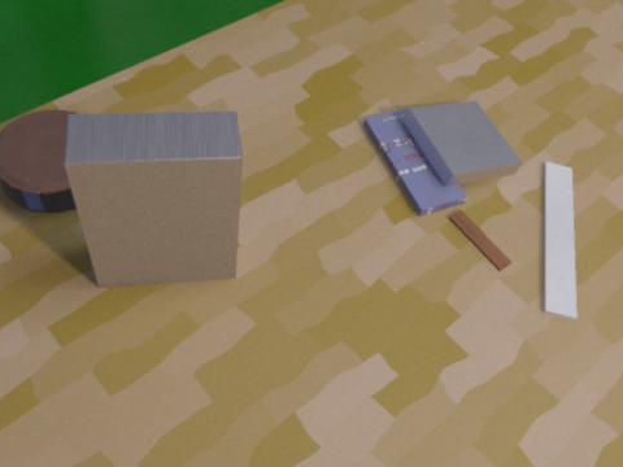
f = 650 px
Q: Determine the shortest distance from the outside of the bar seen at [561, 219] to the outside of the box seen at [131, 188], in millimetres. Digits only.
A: 245
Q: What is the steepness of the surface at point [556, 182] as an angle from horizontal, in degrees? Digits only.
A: 0
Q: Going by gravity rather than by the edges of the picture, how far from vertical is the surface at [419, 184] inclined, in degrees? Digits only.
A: 90
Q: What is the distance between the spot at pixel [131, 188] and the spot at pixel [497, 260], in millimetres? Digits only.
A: 302
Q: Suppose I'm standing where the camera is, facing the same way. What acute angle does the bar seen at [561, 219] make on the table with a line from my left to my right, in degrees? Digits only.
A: 78
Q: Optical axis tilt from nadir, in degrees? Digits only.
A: 35
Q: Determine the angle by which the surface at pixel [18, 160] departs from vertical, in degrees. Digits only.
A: 90
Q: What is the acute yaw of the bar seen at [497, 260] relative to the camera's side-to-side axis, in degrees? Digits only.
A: 54
